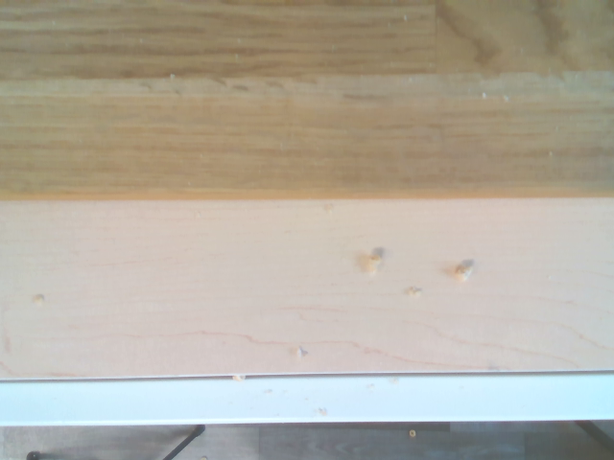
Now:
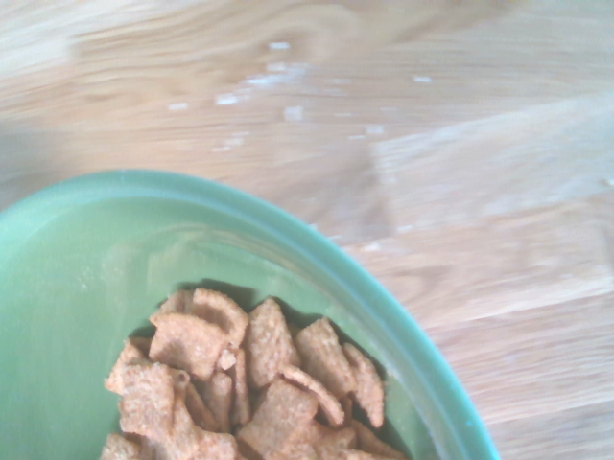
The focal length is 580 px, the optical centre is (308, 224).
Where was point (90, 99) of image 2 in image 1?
out of view
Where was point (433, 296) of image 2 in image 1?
out of view
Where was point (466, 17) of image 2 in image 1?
out of view
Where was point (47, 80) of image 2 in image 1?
out of view
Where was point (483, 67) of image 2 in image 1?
out of view
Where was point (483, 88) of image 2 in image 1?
out of view
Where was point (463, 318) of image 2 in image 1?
out of view
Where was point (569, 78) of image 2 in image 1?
out of view
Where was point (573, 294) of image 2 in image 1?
out of view
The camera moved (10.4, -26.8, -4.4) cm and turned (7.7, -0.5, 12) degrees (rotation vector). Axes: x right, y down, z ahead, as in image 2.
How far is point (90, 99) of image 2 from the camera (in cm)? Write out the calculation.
In image 1: out of view, so can't triangulate
Depth ≈ 30.8 cm
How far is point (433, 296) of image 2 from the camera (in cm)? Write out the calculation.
In image 1: out of view, so can't triangulate
Depth ≈ 28.1 cm
